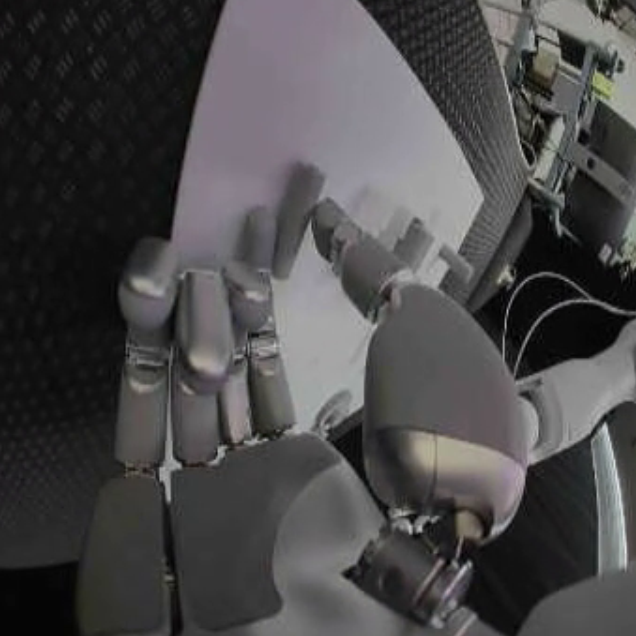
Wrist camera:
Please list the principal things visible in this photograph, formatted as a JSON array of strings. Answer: ["robotic hand with jointed fingers", "pale flat panel", "black textured surface", "thin white cables", "cluttered background equipment"]
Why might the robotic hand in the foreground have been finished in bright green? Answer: The robotic hand in the foreground is grey, not bright green.
I want the one farther from the camera, the board @ 325,68 or the point at 432,109. Answer: That would be the point at 432,109.
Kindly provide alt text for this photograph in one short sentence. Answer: A grey robotic hand with jointed fingers is positioned at a pale, smooth panel beside a black textured surface.
